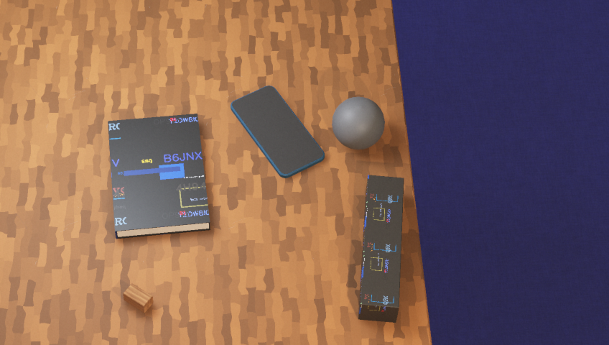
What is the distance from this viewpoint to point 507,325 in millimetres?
2421

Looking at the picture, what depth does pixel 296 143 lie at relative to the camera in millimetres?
1734

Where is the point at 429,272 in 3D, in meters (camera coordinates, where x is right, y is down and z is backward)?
(0.238, 0.191, -2.480)

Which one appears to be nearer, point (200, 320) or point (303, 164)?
point (200, 320)

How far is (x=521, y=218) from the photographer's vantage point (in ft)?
8.399

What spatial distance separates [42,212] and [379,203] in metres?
0.431

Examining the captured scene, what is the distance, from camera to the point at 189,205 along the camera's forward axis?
5.439 feet

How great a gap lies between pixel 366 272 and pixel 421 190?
3.343ft

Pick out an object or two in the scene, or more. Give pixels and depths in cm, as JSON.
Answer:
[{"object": "book", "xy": [157, 176], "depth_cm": 168.1}, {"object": "box", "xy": [381, 249], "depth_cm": 160.7}]

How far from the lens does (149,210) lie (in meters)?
1.650

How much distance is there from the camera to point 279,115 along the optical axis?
1.760m

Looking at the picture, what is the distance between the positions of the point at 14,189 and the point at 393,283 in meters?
0.507

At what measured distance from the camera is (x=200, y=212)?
1.652m

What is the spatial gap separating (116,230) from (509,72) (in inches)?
53.40

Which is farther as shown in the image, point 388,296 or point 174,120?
point 174,120

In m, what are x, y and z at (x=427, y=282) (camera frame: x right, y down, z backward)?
(0.234, 0.208, -2.468)

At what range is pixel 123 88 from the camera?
5.857 feet
